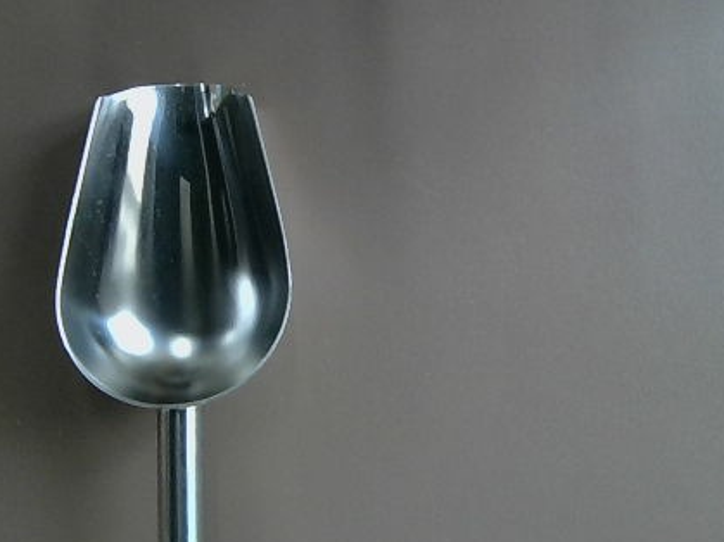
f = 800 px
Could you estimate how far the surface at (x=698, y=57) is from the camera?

About 14.7 in

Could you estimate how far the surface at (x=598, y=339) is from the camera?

About 14.7 in

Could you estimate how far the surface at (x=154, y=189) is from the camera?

About 13.5 in

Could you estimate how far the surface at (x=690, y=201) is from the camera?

About 14.7 in

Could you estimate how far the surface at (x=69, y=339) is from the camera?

About 12.9 in

